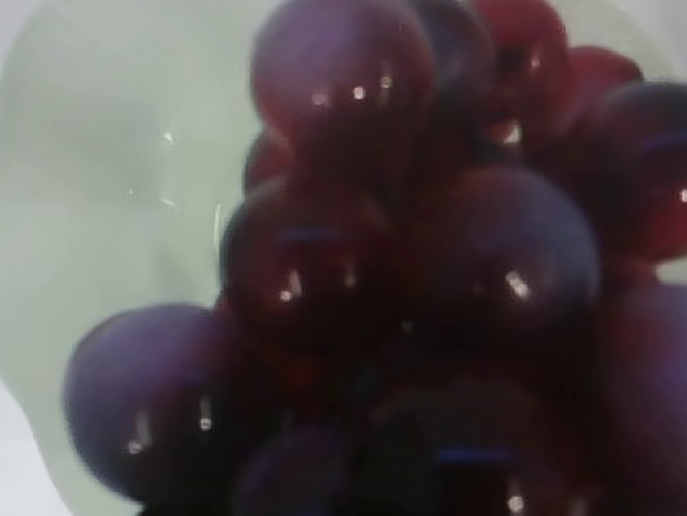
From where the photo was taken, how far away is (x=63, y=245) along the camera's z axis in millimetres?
244

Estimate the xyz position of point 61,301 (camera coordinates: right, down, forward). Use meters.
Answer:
(-0.087, 0.013, 0.244)

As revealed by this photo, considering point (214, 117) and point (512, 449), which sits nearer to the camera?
point (512, 449)

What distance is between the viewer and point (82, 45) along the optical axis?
0.786ft

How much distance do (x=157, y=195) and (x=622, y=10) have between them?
179 mm

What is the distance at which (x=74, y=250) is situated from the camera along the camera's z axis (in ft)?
0.81

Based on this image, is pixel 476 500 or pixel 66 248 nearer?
pixel 476 500

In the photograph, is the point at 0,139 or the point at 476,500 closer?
the point at 476,500

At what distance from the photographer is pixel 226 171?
0.27 m

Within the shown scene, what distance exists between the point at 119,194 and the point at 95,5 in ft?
0.20

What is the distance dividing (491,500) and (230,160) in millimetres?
217

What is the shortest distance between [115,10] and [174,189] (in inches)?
2.48

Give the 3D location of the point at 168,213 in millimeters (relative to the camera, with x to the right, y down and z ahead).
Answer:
(-61, -16, 272)

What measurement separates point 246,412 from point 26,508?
239mm

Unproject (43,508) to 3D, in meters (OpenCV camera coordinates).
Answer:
(-0.107, 0.089, 0.287)

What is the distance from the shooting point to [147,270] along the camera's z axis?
26.7 centimetres

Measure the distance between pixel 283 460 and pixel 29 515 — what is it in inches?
9.55

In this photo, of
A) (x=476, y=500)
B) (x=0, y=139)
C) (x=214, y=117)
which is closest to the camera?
(x=476, y=500)

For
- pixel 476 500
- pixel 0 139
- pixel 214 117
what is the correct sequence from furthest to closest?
1. pixel 214 117
2. pixel 0 139
3. pixel 476 500

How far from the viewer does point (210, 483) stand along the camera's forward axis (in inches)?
3.35

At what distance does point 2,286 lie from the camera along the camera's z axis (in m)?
0.23

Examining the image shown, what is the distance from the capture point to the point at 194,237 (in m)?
0.28

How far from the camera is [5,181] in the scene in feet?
0.77
